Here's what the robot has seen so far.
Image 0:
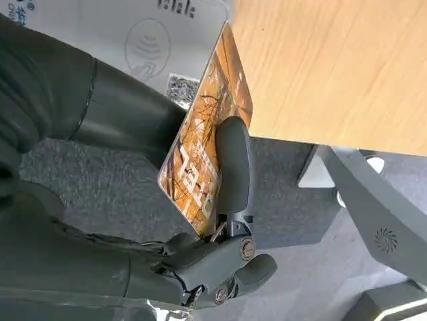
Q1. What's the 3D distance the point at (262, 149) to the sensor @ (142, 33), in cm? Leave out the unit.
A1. 108.4

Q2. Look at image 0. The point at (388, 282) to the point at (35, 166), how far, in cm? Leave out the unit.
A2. 314.9

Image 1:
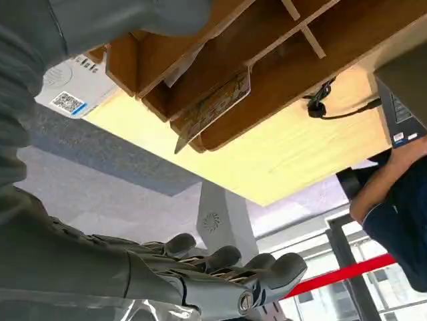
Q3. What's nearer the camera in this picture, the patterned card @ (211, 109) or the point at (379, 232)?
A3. patterned card @ (211, 109)

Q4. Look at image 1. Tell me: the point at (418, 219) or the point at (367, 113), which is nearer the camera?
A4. point at (367, 113)

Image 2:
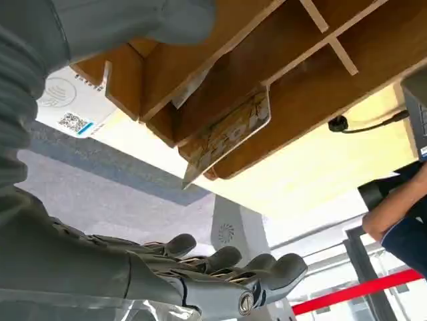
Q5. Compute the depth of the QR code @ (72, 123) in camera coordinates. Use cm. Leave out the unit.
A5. 27.0

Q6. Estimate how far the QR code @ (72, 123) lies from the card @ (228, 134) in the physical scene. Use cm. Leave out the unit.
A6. 19.5

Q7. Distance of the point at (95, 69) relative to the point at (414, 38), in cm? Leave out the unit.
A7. 15.6

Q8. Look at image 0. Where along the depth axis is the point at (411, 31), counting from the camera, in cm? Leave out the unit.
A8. 26.5

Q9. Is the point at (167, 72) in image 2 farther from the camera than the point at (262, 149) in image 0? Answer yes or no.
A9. No.

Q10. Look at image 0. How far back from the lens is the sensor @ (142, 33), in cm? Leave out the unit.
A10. 17.3

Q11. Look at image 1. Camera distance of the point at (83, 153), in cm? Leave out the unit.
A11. 157.2

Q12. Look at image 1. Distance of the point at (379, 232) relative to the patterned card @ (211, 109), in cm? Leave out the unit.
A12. 72.5

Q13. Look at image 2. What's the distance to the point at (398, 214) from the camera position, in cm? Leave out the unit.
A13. 68.8

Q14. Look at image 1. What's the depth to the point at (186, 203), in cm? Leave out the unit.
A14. 228.7

